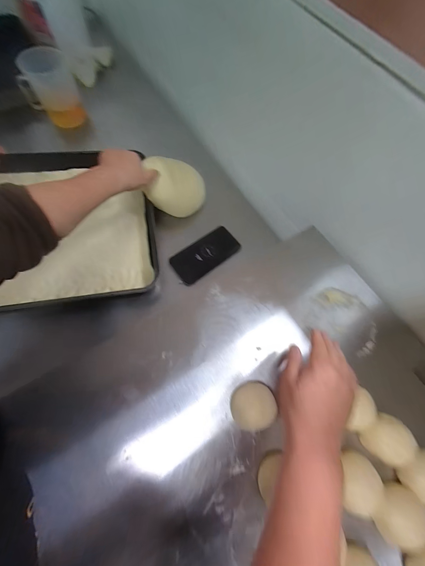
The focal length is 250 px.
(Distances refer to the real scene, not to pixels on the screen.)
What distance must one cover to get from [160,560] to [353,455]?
10.87 inches

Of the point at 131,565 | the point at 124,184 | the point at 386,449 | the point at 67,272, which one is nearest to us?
the point at 131,565

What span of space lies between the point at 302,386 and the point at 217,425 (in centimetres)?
16.1

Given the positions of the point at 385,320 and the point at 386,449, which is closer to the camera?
the point at 386,449

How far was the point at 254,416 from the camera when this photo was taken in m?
0.34

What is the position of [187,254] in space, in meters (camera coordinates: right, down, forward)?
(-0.059, -0.066, 0.580)

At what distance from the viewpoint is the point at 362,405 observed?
36.0 centimetres

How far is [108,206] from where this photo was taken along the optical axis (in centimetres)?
60.5

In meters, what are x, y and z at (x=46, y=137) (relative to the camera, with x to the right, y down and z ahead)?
(-0.481, -0.422, 0.716)

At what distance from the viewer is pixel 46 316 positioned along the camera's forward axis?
0.50 meters

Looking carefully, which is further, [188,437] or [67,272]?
[67,272]

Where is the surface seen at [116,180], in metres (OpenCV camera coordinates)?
(-0.173, -0.186, 0.446)

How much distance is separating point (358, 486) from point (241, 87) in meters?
1.12

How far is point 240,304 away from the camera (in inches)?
16.84

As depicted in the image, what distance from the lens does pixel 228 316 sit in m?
0.42

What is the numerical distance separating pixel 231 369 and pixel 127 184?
37.8cm

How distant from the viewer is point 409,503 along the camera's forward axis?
31.9 centimetres

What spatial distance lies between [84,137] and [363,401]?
3.050 feet

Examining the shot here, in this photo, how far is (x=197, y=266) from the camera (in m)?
0.57

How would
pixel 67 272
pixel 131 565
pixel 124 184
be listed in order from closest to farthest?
pixel 131 565 → pixel 124 184 → pixel 67 272

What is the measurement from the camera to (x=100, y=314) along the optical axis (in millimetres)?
507

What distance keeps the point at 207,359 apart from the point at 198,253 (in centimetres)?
27.7

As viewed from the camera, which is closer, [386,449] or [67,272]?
[386,449]
